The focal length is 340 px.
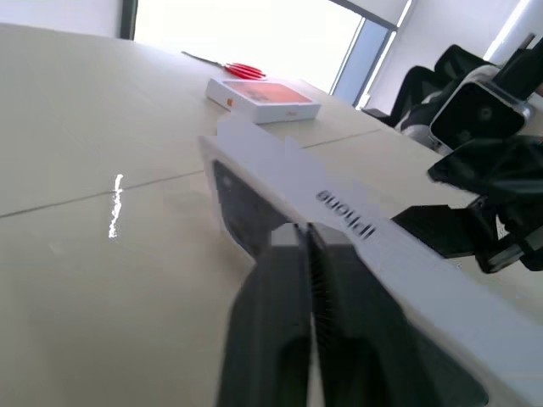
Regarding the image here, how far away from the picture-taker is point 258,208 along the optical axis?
161 millimetres

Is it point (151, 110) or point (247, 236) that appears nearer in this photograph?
point (247, 236)

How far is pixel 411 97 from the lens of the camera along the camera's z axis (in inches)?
54.48

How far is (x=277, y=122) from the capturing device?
1.595 feet

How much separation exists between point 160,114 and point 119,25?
0.569 metres

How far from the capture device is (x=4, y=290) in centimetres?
15.4

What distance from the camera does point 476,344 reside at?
9.7cm

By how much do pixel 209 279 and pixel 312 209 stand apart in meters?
0.095

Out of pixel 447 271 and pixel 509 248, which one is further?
pixel 509 248

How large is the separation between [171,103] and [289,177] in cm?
30.4

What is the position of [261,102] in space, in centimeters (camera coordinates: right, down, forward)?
(-1.3, -13.6, 44.4)

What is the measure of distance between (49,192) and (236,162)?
0.140 m

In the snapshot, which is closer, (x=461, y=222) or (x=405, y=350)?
(x=405, y=350)

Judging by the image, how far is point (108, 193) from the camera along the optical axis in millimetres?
234

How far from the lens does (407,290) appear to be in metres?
0.107

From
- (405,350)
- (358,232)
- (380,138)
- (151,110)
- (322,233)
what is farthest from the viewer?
(380,138)

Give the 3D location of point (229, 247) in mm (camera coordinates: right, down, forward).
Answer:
(-29, 30, 232)

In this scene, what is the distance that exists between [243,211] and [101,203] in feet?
0.365

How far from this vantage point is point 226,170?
170mm

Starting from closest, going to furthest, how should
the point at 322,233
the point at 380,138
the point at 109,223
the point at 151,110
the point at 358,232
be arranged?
the point at 322,233
the point at 358,232
the point at 109,223
the point at 151,110
the point at 380,138

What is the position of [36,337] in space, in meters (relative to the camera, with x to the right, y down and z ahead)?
(-0.101, 0.057, 0.143)

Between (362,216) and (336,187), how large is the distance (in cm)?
2.1

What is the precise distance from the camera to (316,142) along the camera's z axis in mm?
477
